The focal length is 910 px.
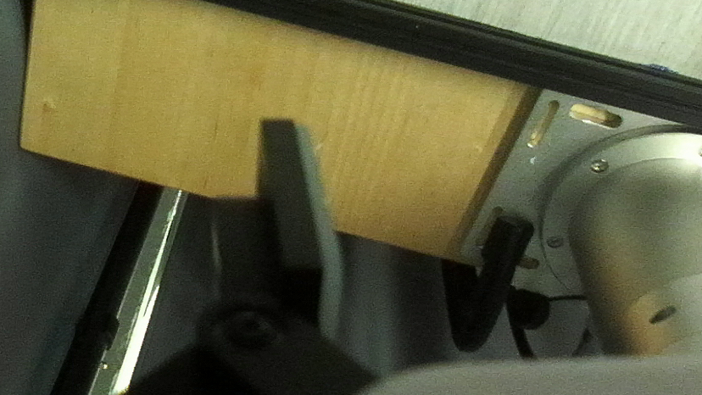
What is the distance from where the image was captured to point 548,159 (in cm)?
56.0

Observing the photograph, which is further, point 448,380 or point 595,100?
point 595,100

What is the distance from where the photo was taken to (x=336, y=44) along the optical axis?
0.525 meters

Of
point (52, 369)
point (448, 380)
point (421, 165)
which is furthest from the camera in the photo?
point (52, 369)

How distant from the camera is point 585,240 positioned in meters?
0.541

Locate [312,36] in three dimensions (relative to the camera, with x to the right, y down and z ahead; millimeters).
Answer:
(-23, -92, 522)

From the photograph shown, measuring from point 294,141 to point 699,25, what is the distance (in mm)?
435

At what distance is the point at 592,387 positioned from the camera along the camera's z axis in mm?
84

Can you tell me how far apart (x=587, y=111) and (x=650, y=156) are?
0.042 metres

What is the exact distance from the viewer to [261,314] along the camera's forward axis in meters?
0.108

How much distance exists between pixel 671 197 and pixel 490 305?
13.9 centimetres

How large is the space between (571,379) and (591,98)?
466 mm

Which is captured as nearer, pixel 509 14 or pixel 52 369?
pixel 509 14

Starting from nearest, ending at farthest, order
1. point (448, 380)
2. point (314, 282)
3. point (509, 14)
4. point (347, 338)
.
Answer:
point (448, 380) < point (314, 282) < point (509, 14) < point (347, 338)

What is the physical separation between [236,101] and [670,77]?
24.1cm

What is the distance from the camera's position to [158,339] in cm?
73.8

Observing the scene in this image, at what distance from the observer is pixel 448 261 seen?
615 millimetres

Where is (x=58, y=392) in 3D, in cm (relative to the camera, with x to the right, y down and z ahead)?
(-21.0, 14.2, 64.1)

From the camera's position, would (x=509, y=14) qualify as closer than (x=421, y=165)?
Yes

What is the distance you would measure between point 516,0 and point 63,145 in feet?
0.934

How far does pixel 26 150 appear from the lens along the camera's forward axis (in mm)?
563

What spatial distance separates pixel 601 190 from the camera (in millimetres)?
541

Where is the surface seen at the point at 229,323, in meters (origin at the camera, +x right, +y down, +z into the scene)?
(-0.014, 0.015, 0.106)
